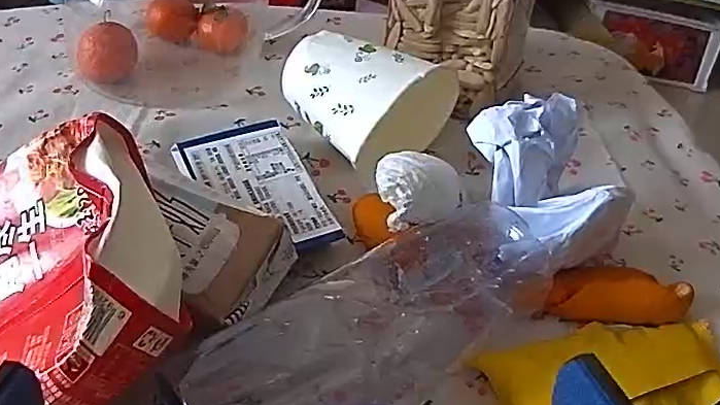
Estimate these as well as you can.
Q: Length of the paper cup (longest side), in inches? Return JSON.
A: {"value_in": 3.6}
